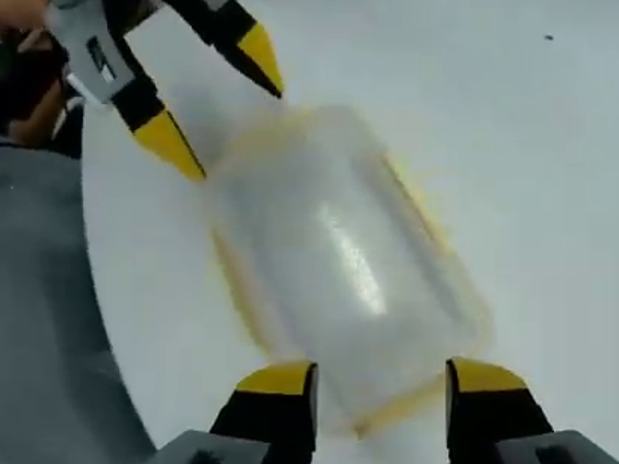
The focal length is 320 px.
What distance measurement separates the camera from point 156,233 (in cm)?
28.2

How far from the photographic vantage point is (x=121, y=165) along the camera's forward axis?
0.326m

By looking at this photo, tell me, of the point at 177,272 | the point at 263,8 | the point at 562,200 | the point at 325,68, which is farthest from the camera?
the point at 263,8

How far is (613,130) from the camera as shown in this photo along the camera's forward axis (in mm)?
202

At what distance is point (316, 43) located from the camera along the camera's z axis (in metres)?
0.313

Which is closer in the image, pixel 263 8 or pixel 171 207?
pixel 171 207

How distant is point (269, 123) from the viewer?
11.31 inches

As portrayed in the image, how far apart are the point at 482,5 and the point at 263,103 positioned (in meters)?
0.307

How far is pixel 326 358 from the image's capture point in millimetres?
214

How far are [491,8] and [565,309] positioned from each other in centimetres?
36.8

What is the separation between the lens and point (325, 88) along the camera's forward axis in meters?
0.287

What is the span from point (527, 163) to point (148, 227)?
13.80 inches

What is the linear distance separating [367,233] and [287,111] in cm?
14.2

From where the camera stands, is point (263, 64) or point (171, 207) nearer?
point (263, 64)

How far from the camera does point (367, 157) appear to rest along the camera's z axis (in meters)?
0.253

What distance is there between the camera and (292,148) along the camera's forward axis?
272 mm

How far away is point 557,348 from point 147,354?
33.7 centimetres

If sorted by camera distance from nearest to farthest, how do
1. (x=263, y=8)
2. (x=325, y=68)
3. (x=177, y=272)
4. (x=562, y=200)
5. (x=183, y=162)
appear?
(x=183, y=162) < (x=562, y=200) < (x=177, y=272) < (x=325, y=68) < (x=263, y=8)

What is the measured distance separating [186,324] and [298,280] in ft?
0.346

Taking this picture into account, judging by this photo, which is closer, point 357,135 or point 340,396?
point 340,396

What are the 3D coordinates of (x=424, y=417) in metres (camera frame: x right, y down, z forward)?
(0.073, 0.131, 0.185)

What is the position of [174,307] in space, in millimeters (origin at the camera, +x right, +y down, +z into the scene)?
(-119, 65, 254)

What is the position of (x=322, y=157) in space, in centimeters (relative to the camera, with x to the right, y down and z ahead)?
(1.0, -6.1, 26.2)
